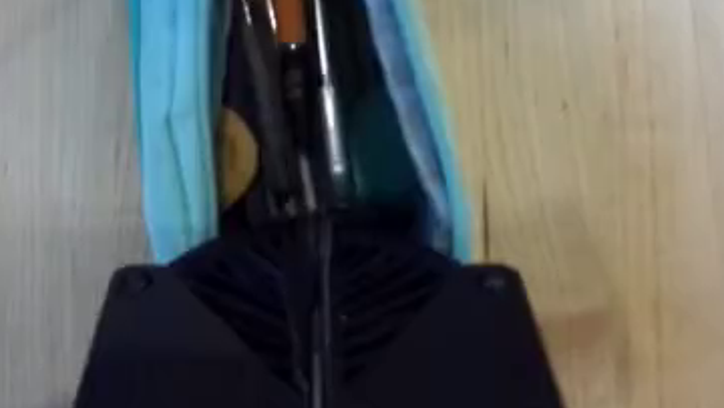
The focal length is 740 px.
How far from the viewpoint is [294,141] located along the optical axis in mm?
231

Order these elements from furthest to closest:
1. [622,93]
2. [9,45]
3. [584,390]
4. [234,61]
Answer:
[622,93]
[584,390]
[9,45]
[234,61]

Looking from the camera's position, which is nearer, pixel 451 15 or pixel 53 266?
pixel 53 266

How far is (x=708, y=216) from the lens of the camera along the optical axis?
11.65 inches

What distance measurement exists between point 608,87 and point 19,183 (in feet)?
0.74

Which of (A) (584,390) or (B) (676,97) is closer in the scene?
(A) (584,390)

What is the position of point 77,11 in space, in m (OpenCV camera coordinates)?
(-0.105, -0.071, 0.262)

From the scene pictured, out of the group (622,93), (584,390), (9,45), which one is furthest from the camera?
(622,93)

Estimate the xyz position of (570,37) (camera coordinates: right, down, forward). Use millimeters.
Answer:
(82, -67, 297)

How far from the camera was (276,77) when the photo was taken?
0.23 metres

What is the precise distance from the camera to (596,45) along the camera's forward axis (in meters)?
0.30

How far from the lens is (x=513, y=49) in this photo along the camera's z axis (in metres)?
0.29

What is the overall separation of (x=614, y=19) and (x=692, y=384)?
0.14 meters

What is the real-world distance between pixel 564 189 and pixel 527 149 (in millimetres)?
20

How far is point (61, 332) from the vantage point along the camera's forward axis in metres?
0.25

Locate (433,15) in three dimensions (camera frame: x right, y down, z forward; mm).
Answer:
(28, -74, 287)

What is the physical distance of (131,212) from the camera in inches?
10.08

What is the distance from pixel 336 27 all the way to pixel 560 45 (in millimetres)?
105

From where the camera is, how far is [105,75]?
261 mm

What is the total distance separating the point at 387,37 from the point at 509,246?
0.11 metres

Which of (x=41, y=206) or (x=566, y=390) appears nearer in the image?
(x=41, y=206)

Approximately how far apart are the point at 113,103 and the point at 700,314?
232mm

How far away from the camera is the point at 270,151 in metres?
0.23
